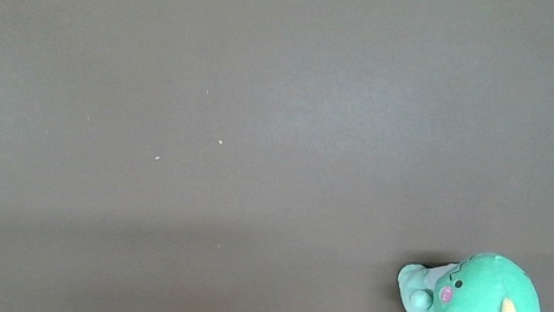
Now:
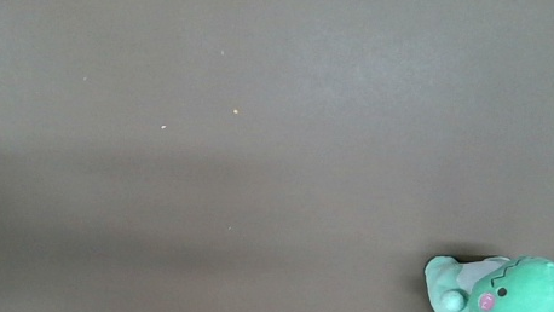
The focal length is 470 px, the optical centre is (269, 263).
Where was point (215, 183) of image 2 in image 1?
[205, 205]
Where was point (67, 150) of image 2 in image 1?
[72, 181]
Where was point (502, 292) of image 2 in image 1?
[459, 283]
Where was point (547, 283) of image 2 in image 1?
[496, 273]
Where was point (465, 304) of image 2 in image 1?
[431, 301]
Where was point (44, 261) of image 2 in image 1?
[50, 283]
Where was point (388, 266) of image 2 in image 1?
[364, 275]
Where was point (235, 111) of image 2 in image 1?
[220, 142]
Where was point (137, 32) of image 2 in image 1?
[133, 77]
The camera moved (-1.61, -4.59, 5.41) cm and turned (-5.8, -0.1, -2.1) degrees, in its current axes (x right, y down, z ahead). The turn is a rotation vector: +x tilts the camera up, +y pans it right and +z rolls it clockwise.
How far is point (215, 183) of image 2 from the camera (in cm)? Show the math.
Match in image 1: (205, 205)
Lens distortion: small
Without the rotation = (205, 205) rotated by (5.8, 0.1, 2.1) degrees = (208, 154)
Parallax in y = 154 - 183 = -29 px
Pixels from centre = 154 - 263 = -109 px
Depth = (focal length × move down - pixels from centre × move ahead) / parallax = (470 × (-4.59) - (-109) × 5.41) / (-29) = (-2157.3 - (-589.69)) / (-29) = -1567.61 / (-29) = 54.1 cm
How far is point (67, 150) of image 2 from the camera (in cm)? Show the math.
Match in image 1: (72, 181)
Lens distortion: small
Without the rotation = (72, 181) rotated by (5.8, 0.1, 2.1) degrees = (72, 124)
Parallax in y = 124 - 150 = -26 px
Pixels from centre = 124 - 263 = -139 px
Depth = (focal length × move down - pixels from centre × move ahead) / parallax = (470 × (-4.59) - (-139) × 5.41) / (-26) = (-2157.3 - (-751.99)) / (-26) = -1405.31 / (-26) = 54.1 cm
